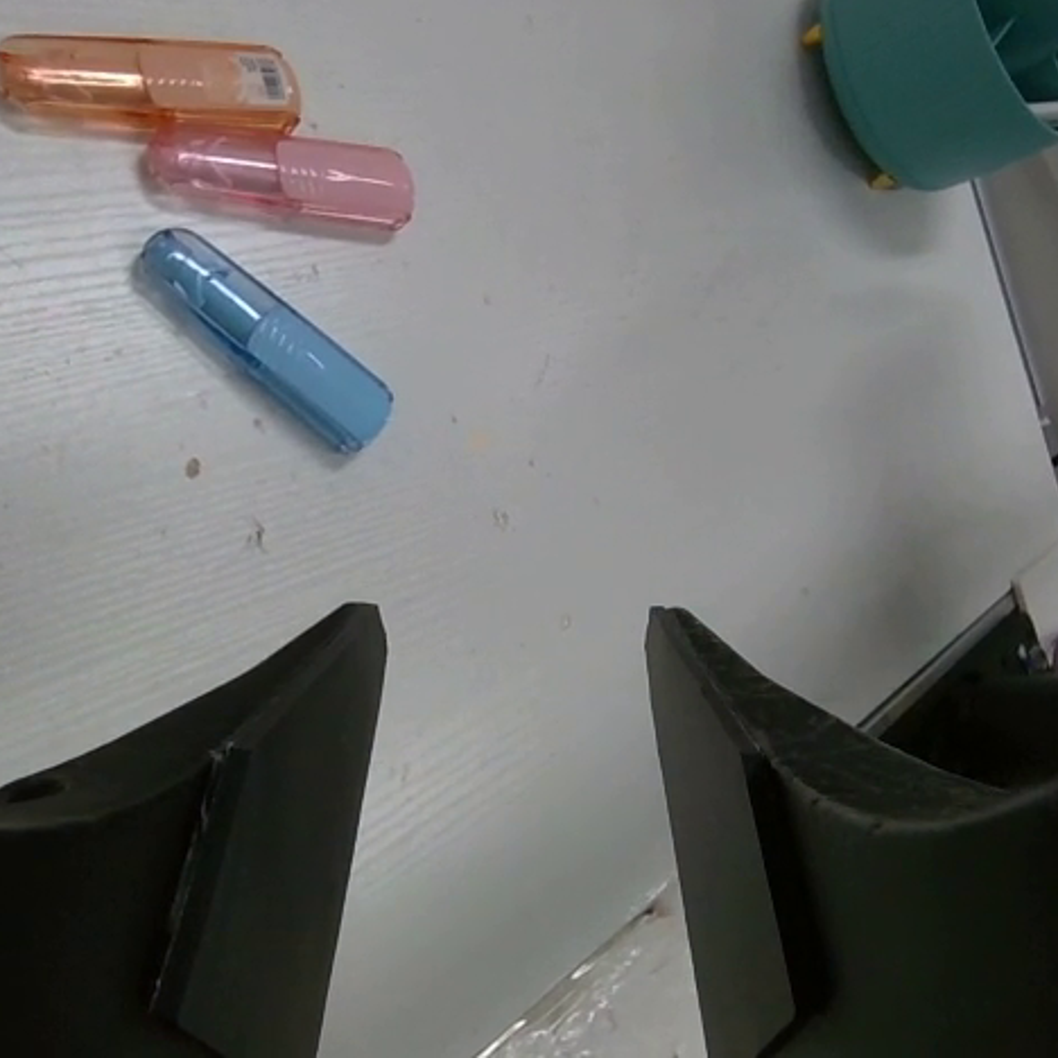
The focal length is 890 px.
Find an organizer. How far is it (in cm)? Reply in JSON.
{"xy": [937, 75], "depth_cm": 43.8}
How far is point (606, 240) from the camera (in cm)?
37.4
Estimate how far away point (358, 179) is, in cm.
28.9
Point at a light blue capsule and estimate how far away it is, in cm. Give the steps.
Pixel: (261, 369)
Edges: (150, 237), (378, 433)
Apparent size = sqrt((378 - 150)^2 + (433 - 237)^2) = 301 px
Actual size: about 8.5 cm
Depth = focal length * actual size / apparent size = 890 * 8.5 / 301 = 25.1 cm
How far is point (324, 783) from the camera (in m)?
0.113
